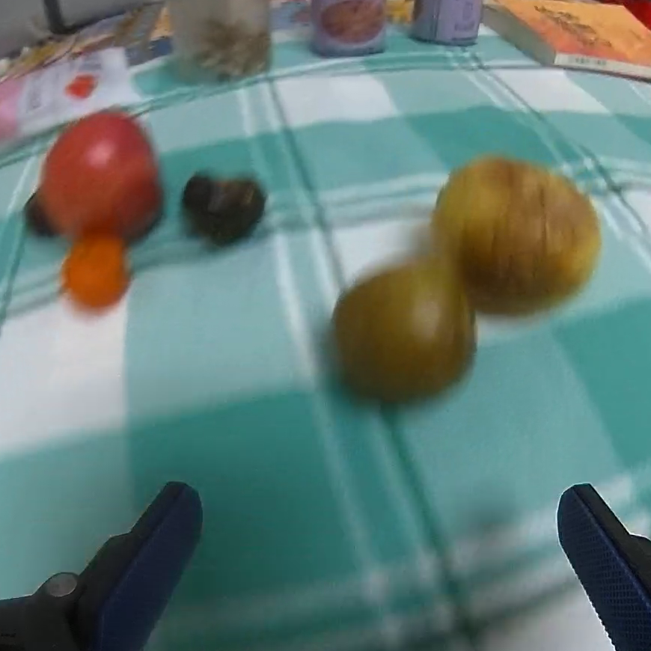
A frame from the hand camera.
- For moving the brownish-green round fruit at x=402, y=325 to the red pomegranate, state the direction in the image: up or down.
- Up
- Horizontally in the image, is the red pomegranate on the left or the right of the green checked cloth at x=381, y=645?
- Left
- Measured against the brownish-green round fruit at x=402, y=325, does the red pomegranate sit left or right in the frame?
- Left
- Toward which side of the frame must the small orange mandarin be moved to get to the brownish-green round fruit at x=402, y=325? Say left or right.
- Right
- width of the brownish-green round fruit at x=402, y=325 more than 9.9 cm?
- No
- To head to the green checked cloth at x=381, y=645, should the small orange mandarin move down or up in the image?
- Down
